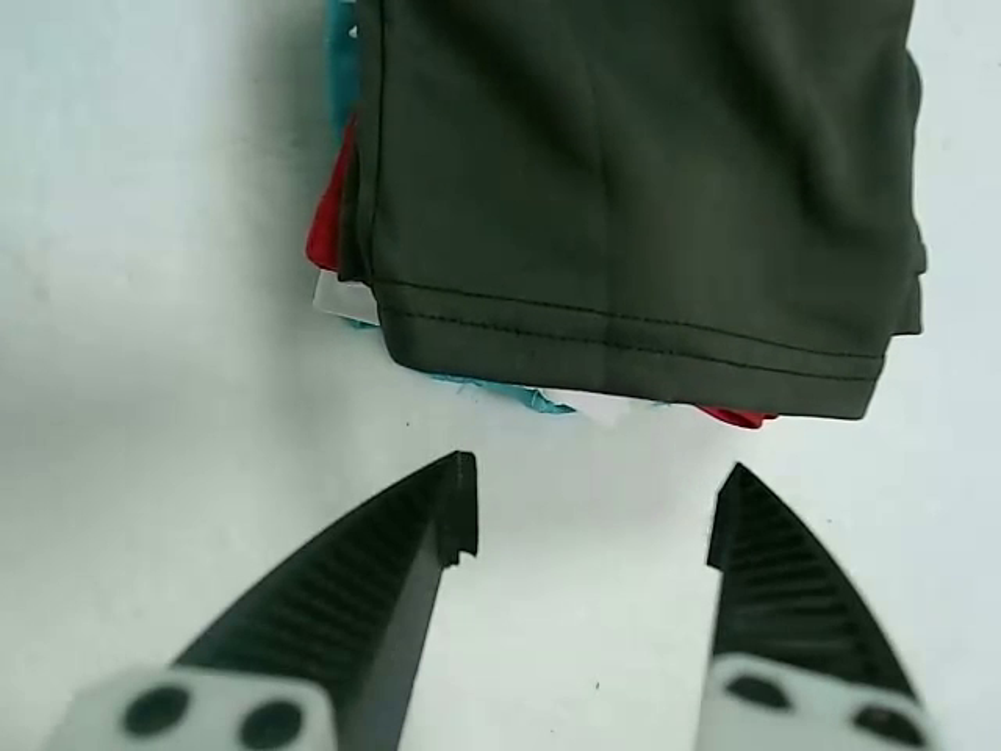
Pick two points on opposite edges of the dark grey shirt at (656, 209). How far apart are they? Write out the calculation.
Actual size ≈ 14.6 cm
Edge pixels: (340, 209), (914, 209)
Size in the image = 914 − 340 = 574 px
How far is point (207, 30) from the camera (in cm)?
22.2
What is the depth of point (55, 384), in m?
0.21
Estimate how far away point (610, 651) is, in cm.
24.2
